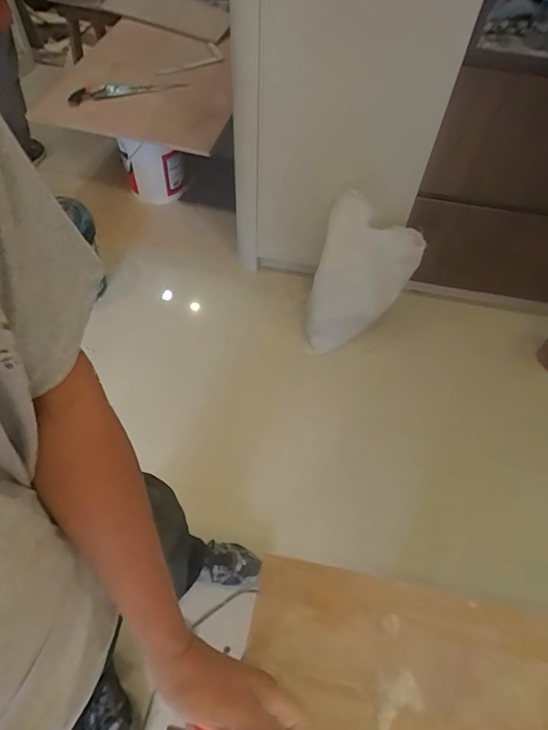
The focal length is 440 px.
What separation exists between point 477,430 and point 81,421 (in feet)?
6.250

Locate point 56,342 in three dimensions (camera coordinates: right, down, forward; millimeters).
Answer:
(-151, -16, 308)

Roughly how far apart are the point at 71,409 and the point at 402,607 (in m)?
0.432

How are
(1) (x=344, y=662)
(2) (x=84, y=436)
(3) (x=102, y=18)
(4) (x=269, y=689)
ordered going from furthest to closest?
(3) (x=102, y=18), (1) (x=344, y=662), (4) (x=269, y=689), (2) (x=84, y=436)

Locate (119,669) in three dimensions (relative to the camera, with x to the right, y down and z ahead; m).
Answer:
(-0.377, 0.746, 1.086)

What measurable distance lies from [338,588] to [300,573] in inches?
1.88

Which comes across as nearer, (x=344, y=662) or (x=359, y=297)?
(x=344, y=662)

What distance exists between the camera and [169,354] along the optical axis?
2.076m

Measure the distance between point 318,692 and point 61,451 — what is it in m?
0.373

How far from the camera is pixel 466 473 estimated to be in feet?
6.470

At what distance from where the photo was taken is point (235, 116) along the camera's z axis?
1.446 m

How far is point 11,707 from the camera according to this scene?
33.2 cm

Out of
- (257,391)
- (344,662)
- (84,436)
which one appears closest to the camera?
(84,436)

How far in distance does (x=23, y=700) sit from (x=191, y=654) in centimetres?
12.7

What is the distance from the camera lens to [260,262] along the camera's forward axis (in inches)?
74.57

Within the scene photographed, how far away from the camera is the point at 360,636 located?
0.503 m

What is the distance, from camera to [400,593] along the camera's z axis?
52.4cm

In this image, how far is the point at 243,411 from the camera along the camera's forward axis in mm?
1917

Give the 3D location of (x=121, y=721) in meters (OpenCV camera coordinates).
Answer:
(-0.342, 0.797, 0.992)

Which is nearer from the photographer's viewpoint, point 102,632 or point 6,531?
point 6,531

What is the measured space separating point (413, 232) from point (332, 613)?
48.26 inches

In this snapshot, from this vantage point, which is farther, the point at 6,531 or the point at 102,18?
the point at 102,18

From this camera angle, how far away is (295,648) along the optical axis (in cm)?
49.5
